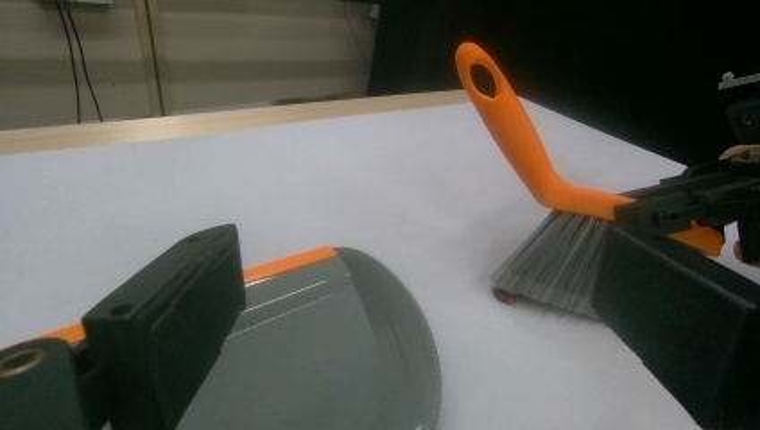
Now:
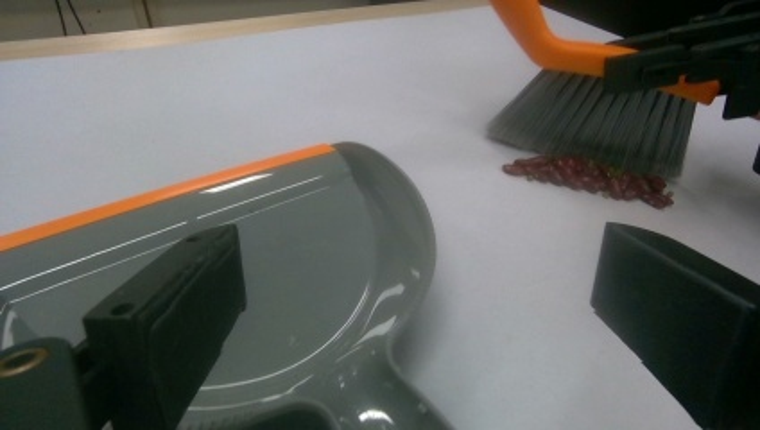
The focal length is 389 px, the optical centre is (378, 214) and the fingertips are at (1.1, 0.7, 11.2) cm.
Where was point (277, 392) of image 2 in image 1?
out of view
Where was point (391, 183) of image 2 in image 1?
[394, 296]
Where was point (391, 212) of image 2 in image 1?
[394, 326]
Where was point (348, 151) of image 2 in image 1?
[350, 256]
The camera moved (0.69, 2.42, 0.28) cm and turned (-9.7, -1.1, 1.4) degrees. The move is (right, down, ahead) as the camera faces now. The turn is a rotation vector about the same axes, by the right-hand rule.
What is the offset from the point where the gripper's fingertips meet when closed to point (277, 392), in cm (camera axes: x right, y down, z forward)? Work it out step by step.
Same point in image 1: out of view, so can't triangulate
Estimated depth ≈ 14.3 cm
Right of the camera = (x - centre x) * depth / focal length = (277 - 378) * 14.3 / 389 = -3.7 cm
Down from the camera = (y - centre y) * depth / focal length = (392 - 214) * 14.3 / 389 = 6.5 cm
Offset = (right, down, depth) - fingertips = (-3.7, 6.5, 14.3) - (1.1, 0.7, 11.2) = (-4.8, 5.8, 3.1) cm
Between the fingers? no
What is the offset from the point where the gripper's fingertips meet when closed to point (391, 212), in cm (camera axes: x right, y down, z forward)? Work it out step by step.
Same point in image 1: (394, 326)
Lens distortion: small
Without the rotation = (394, 326) rotated by (9.7, 1.1, -1.4) degrees = (403, 257)
Parallax in y = 257 - 212 = 45 px
Pixels from centre = 257 - 214 = 43 px
Depth = (focal length * move down - pixels from centre * move ahead) / parallax = (389 * 2.42 - 43 * 0.28) / 45 = (941.38 - 12.04) / 45 = 929.34 / 45 = 20.7 cm
Right of the camera = (x - centre x) * depth / focal length = (391 - 378) * 20.7 / 389 = 0.7 cm
Down from the camera = (y - centre y) * depth / focal length = (212 - 214) * 20.7 / 389 = -0.1 cm
Offset = (right, down, depth) - fingertips = (0.7, -0.1, 20.7) - (1.1, 0.7, 11.2) = (-0.4, -0.8, 9.5) cm
Between the fingers? no
